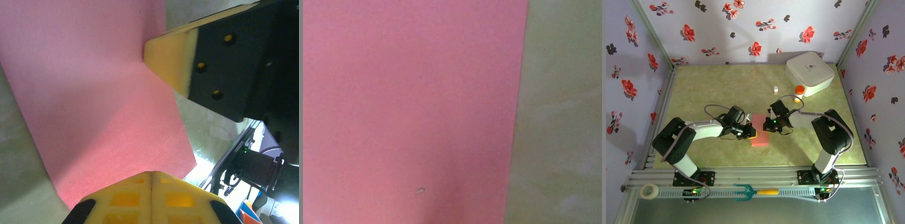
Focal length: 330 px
Input: Quick one: the spot at <547, 148> nearer the lens than the spot at <390, 205>? Return a boolean.
Output: True
Input: I'd like the distance from the camera to the paper located at <385, 105>. Answer in inches.
Output: 3.4 inches.
Input: Give the 3D distance separating the paper located at <385, 105> and the spot at <547, 148>. Answer in inches.
Output: 1.7 inches.
Input: What's the distance to the spot at <534, 212> from the camera position? Answer in inches.
Output: 2.9 inches.
Input: More than 1.6 inches between the camera and the spot at <306, 2>? Return a boolean.
Output: True
Input: Give the 3D distance separating the spot at <390, 205> and the spot at <375, 6>. Answer in inches.
Output: 2.2 inches.
Input: Camera distance of the spot at <576, 223>? Answer in inches.
Output: 2.7 inches.
Input: Please tell me the depth of the spot at <375, 6> as seen from the camera. Answer in inches.
Output: 3.2 inches.
